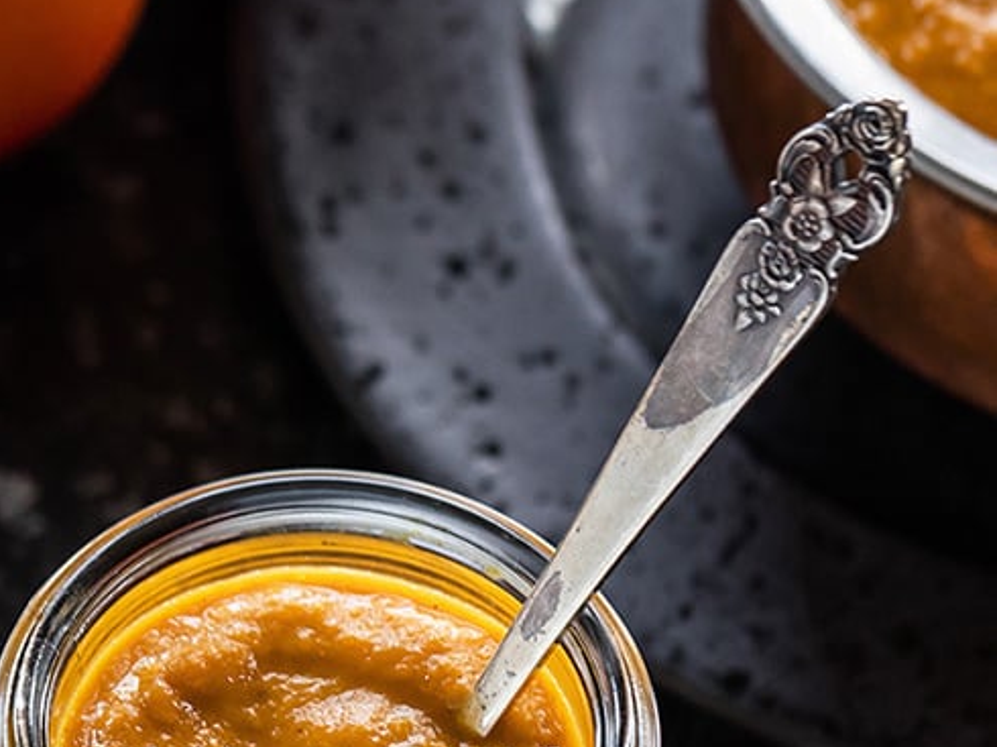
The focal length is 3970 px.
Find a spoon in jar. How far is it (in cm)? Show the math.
Position in the image: (719, 361)
Endpoints: (468, 721), (896, 104)
Apparent size = √((896 - 468)² + (721 - 104)²) = 751 px
Real size ≈ 7.4 cm
Distance = focal length × real size / apparent size = 3970 × 7.4 / 751 = 39.1 cm
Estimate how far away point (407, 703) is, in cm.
40.8
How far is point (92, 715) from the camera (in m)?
0.409
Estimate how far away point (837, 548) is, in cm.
50.1
